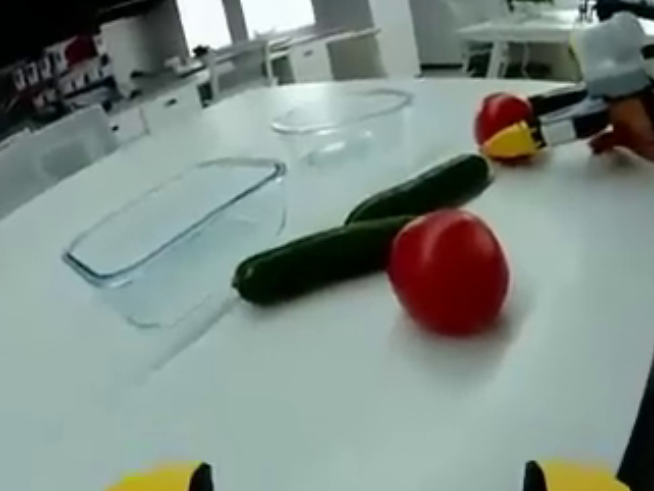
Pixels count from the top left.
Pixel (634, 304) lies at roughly 20.6 cm from the camera.
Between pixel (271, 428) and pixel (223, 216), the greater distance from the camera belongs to pixel (223, 216).
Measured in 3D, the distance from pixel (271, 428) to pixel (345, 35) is 361.4 cm.
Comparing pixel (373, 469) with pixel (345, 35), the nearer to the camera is pixel (373, 469).
